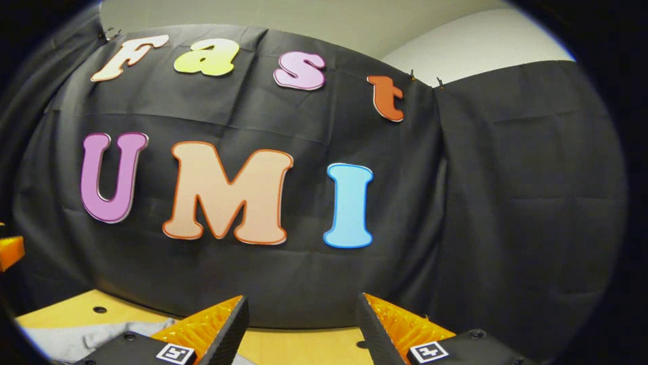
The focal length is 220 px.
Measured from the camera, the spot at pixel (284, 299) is 23.2 in away.
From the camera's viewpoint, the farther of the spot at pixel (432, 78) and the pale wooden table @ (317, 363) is the spot at pixel (432, 78).
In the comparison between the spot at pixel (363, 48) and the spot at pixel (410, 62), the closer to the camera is the spot at pixel (410, 62).
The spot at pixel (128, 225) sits 17.6 in from the camera.
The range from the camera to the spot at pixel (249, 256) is 23.4 in.
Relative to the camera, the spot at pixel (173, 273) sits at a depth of 19.3 in.
